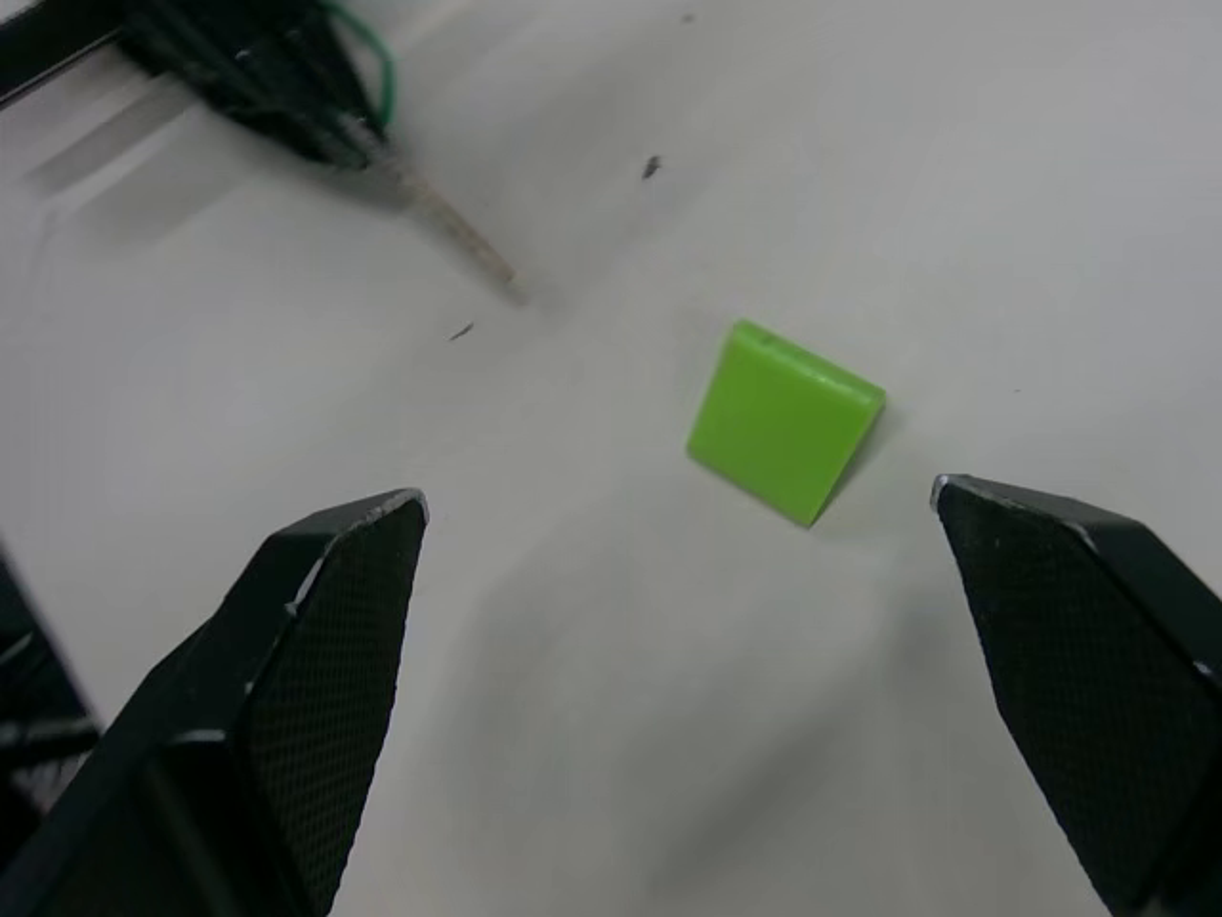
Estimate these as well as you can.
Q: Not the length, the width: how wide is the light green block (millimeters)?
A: Width-wise, the light green block comes in at 27 mm.
